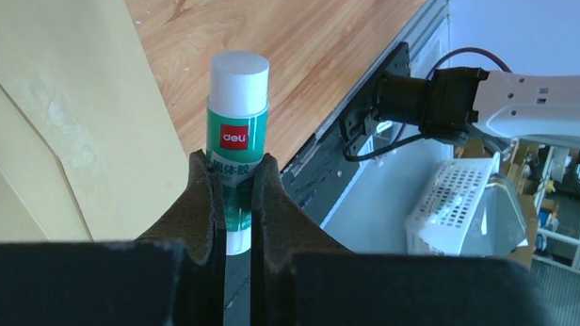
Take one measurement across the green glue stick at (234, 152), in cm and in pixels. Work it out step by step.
Actual size ≈ 1.8 cm
Opposite edges: (206, 152), (263, 153)
Size in the image = √((263 - 206)² + (153 - 152)²) = 57 px
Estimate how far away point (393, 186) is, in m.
0.684
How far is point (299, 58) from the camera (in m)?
0.418
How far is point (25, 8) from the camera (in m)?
0.215
